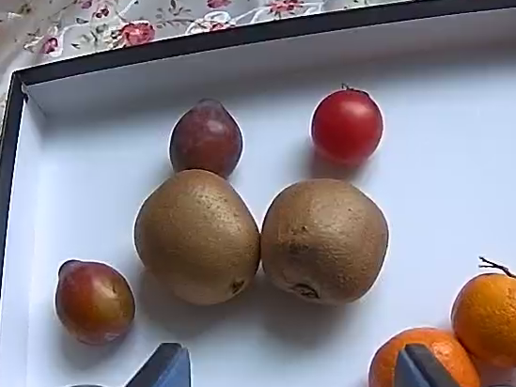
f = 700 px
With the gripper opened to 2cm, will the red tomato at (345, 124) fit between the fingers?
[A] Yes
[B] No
[B] No
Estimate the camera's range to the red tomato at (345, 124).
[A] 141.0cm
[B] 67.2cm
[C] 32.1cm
[C] 32.1cm
